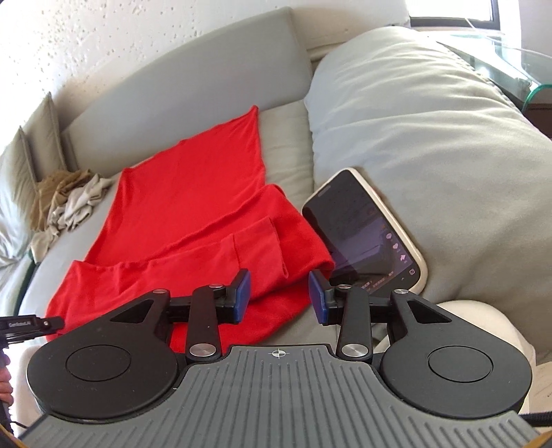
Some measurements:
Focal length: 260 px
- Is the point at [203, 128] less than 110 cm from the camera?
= Yes
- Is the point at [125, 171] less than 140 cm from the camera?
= Yes
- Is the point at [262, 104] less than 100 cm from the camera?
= Yes
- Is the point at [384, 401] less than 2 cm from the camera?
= No
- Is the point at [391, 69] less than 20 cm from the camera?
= No
